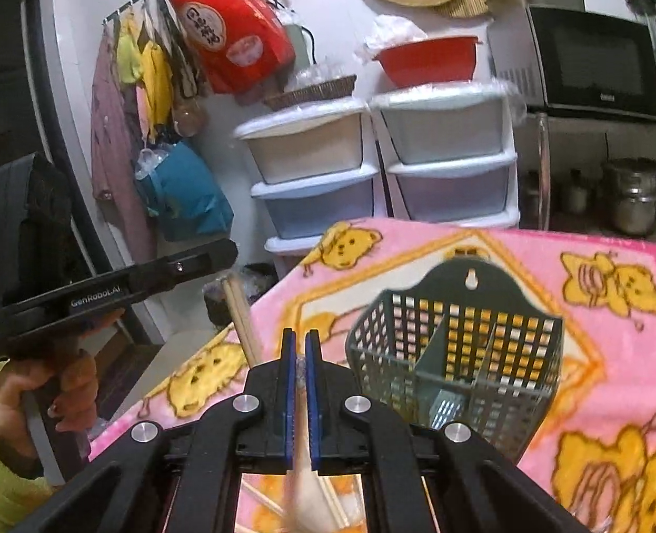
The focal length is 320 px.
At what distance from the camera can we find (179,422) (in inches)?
13.60

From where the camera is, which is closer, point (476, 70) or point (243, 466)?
point (243, 466)

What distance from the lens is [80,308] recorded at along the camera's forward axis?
0.118 m

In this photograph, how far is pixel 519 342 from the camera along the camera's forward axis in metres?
0.243

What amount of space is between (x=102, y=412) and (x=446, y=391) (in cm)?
149.9

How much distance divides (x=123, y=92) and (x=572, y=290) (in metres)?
1.445

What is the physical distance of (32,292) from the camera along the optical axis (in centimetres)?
11.7

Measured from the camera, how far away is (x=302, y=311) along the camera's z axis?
0.517m

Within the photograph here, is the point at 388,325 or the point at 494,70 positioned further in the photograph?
the point at 494,70

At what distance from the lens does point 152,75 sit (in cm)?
87.2

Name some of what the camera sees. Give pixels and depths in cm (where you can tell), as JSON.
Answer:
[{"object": "fuzzy pink blanket", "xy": [618, 335]}, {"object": "matt grey plastic basket", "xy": [455, 362], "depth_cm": 29.6}]

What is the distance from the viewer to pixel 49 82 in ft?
2.786

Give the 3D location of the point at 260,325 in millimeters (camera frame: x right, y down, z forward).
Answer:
(-107, 95, 504)

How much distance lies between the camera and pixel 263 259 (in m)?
1.282

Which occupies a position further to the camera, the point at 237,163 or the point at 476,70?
the point at 237,163

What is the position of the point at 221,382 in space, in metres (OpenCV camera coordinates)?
(-0.142, 0.159, 0.405)

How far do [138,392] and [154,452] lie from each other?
1489mm

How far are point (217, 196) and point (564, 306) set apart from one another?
1.077m
